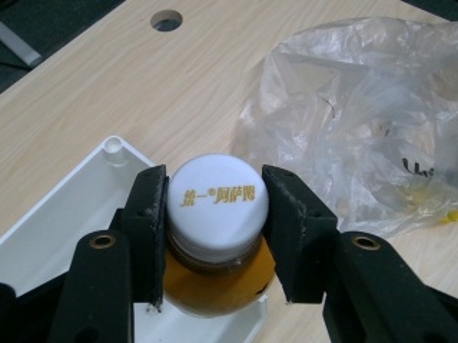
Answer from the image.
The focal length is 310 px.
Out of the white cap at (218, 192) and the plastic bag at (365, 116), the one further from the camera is the plastic bag.
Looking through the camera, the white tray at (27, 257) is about 11.6in away.
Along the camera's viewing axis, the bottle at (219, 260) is 3.4in out.
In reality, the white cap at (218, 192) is 1.1in wide.
